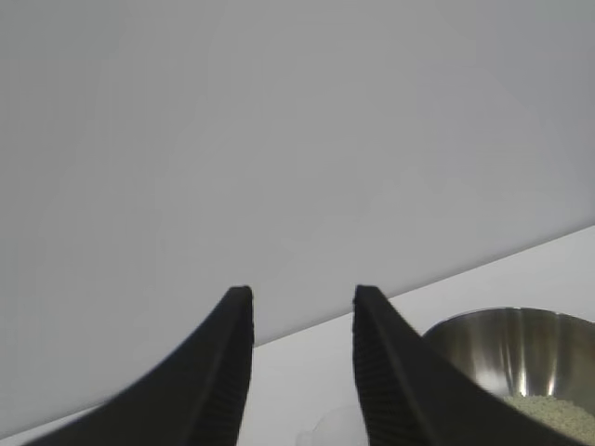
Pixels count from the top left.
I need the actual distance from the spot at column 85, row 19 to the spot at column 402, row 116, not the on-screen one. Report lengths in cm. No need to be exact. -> I get 34 cm.
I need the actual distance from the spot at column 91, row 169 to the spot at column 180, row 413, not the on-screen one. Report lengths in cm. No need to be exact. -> I get 49 cm.
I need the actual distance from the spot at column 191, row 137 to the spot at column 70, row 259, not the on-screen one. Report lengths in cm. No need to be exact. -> I get 19 cm.
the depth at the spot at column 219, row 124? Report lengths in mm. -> Approximately 515 mm.
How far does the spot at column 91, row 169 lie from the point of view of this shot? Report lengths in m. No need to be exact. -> The depth is 0.51 m.
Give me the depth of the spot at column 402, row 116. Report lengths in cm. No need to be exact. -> It's about 56 cm away.
